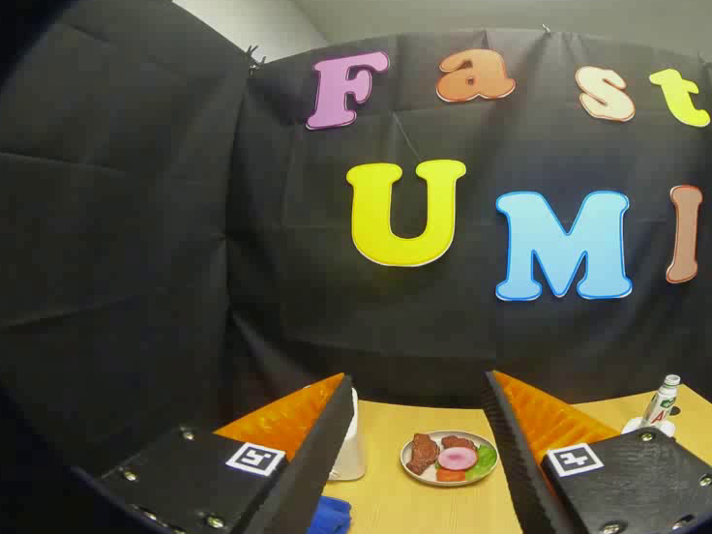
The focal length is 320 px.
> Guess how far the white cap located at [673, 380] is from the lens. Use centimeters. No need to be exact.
It's 37 cm away.
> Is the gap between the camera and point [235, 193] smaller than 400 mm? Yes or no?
No.
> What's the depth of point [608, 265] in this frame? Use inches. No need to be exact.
Looks like 24 in.
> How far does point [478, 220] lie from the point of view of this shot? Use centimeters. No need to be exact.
Roughly 72 cm.
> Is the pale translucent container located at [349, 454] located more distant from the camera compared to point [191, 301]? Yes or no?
No.
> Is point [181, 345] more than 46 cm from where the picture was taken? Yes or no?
Yes.
